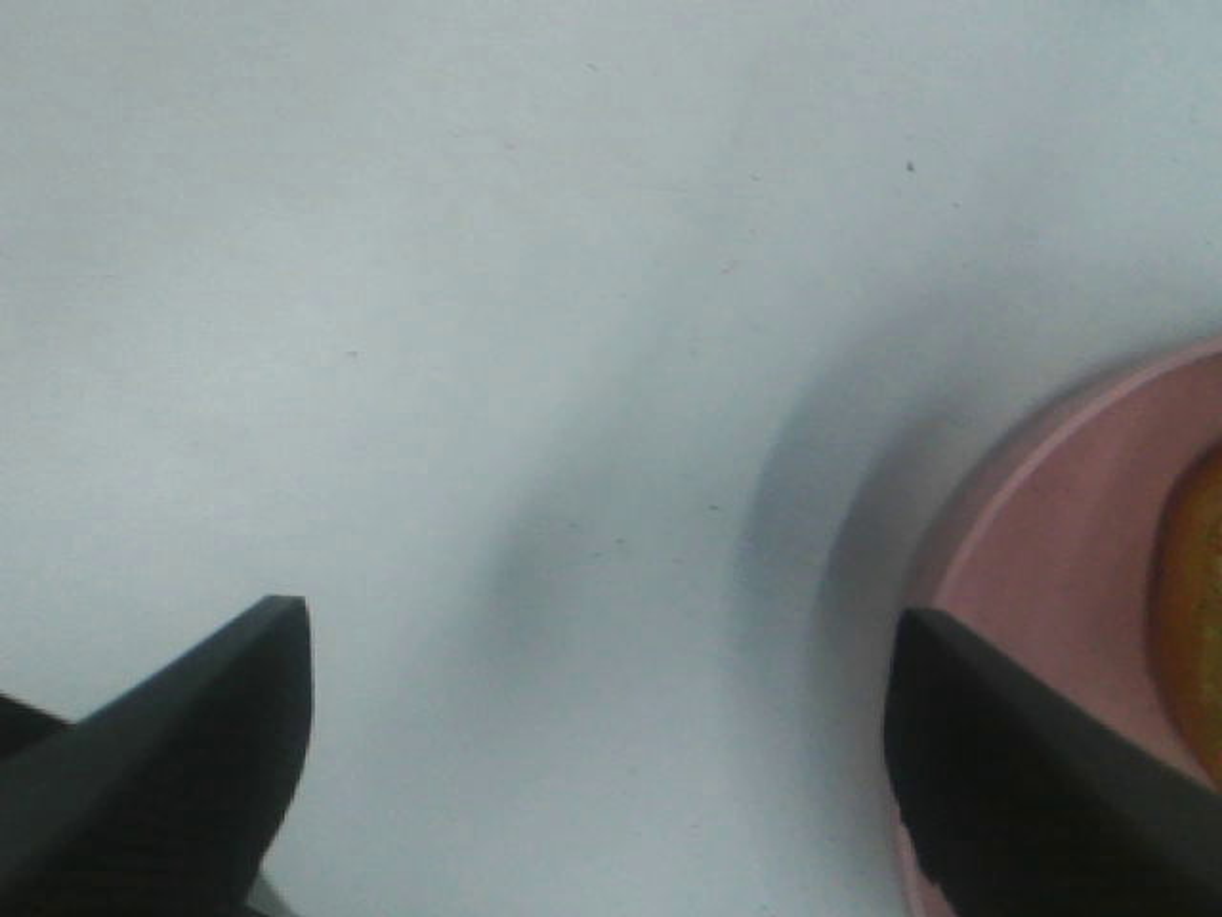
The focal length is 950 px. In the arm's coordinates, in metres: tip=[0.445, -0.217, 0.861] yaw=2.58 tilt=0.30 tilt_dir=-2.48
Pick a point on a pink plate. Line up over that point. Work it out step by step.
Pink plate: pixel (1068, 575)
Going straight down, the gripper lands at: (551, 515)
Gap right in the picture ≈ 0.126 m
Gap up in the picture ≈ -0.015 m
Picture right, in the arm's axes = (cos(yaw), sin(yaw)) = (cos(2.58), sin(2.58)) = (-0.846, 0.533)
Picture up, in the arm's axes = (-sin(yaw), cos(yaw)) = (-0.533, -0.846)
Move = gap right × picture right + gap up × picture up = 0.126 × (-0.846, 0.533) + (-0.015) × (-0.533, -0.846) = (-0.099, 0.080) m
Target = tip + move = (0.445, -0.217) + (-0.099, 0.080) = (0.346, -0.137) m
Distance to move = √((-0.099)² + 0.080²) = 0.127 m
Lined up to begin with (within 0.02 m)? 0.127 ≥ 0.02, so no
